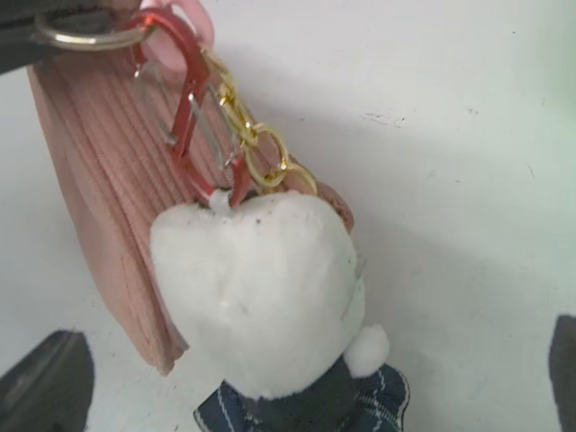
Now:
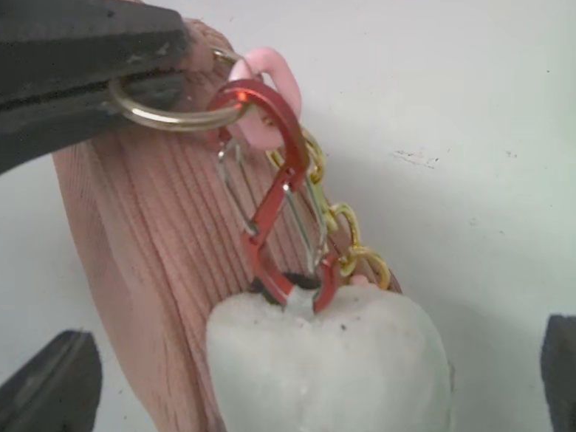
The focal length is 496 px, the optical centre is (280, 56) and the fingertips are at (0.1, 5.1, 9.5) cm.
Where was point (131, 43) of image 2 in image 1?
out of view
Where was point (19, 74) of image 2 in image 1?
out of view
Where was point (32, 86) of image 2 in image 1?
out of view
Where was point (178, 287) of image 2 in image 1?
[125, 201]
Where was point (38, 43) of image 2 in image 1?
out of view
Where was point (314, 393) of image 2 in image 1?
[230, 273]
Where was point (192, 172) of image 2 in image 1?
[131, 102]
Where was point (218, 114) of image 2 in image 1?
[126, 34]
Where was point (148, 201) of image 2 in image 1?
[92, 127]
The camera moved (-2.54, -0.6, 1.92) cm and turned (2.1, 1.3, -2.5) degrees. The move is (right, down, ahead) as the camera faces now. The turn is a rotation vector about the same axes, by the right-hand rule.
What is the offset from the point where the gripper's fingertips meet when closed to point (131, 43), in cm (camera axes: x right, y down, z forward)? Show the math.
Match in image 1: out of view, so can't triangulate
Depth ≈ 9.7 cm
Right of the camera = (x − centre x) × depth ÷ focal length = (131 − 280) × 9.7 ÷ 496 = -2.9 cm
Down from the camera = (y − centre y) × depth ÷ focal length = (43 − 56) × 9.7 ÷ 496 = -0.3 cm
Offset = (right, down, depth) − fingertips = (-2.9, -0.3, 9.7) − (0.1, 5.1, 9.5) = (-3.0, -5.4, 0.2) cm
Would closing now pinch that exact spot? no
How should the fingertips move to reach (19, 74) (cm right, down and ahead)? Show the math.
Match in image 1: out of view, so can't triangulate
Depth ≈ 8.3 cm
Right of the camera = (x − centre x) × depth ÷ focal length = (19 − 280) × 8.3 ÷ 496 = -4.4 cm
Down from the camera = (y − centre y) × depth ÷ focal length = (74 − 56) × 8.3 ÷ 496 = 0.3 cm
Offset = (right, down, depth) − fingertips = (-4.4, 0.3, 8.3) − (0.1, 5.1, 9.5) = (-4.5, -4.8, -1.2) cm
Would closing now pinch that exact spot? no
